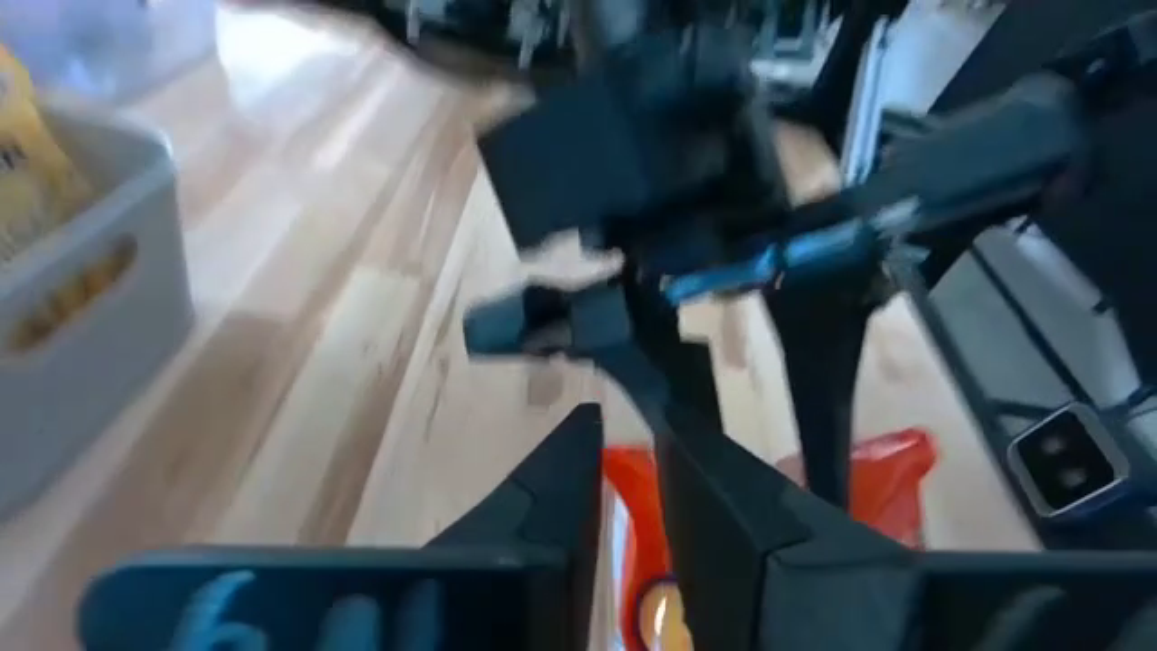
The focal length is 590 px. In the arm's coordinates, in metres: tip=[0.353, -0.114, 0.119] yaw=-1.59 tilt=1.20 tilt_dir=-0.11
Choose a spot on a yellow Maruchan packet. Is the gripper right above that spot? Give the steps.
Yellow Maruchan packet: pixel (46, 190)
Going straight down, the gripper lands: below the picture
Offset right in the picture ≈ -0.192 m
Offset up in the picture ≈ 0.116 m
Picture right, in the arm's axes = (cos(yaw), sin(yaw)) = (cos(-1.59), sin(-1.59)) = (-0.019, -1.000)
Picture up, in the arm's axes = (-sin(yaw), cos(yaw)) = (1.000, -0.019)
Move = offset right × picture right + offset up × picture up = -0.192 × (-0.019, -1.000) + 0.116 × (1.000, -0.019) = (0.120, 0.190) m
Target = tip + move = (0.353, -0.114) + (0.120, 0.190) = (0.473, 0.076) m
Length of the move = √(0.120² + 0.190²) = 0.225 m
Lined up (within 0.02 m)? 0.225 ≥ 0.02, so no
